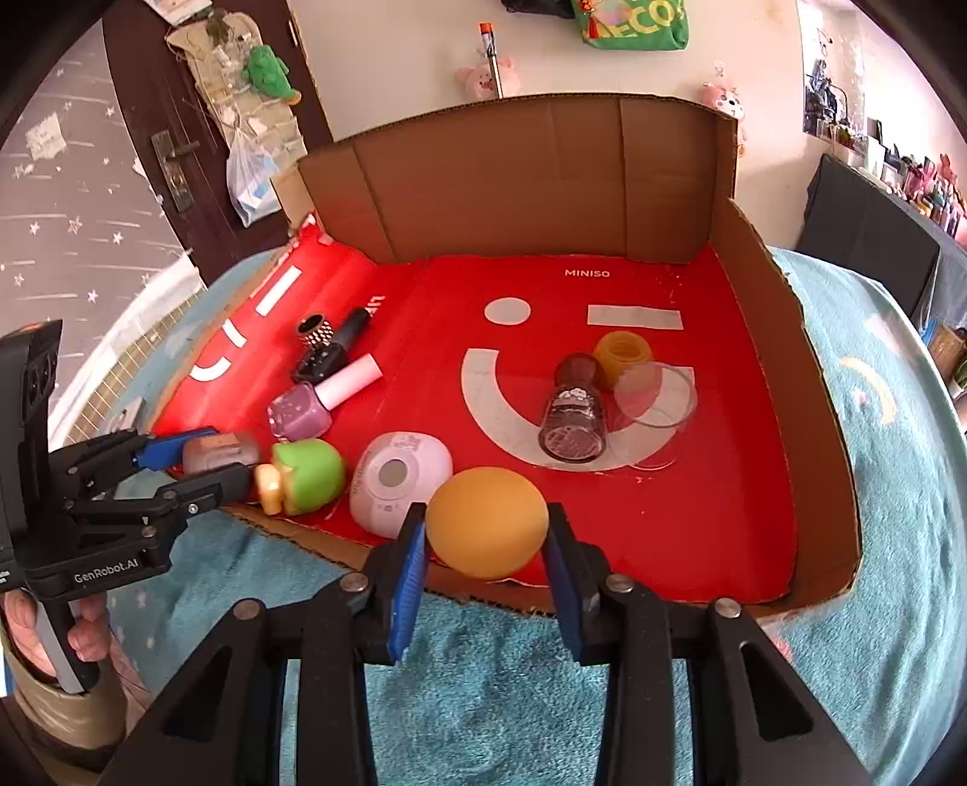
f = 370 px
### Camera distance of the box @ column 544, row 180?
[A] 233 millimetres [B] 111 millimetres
[A] 233 millimetres

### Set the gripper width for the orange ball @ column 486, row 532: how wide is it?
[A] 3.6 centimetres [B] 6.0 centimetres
[A] 3.6 centimetres

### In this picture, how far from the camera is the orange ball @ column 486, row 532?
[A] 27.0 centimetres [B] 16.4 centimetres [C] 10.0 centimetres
[C] 10.0 centimetres

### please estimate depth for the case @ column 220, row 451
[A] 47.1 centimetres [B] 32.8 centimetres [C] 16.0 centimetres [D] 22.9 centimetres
[C] 16.0 centimetres

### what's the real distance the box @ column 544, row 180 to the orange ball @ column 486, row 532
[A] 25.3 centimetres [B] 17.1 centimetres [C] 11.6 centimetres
[A] 25.3 centimetres

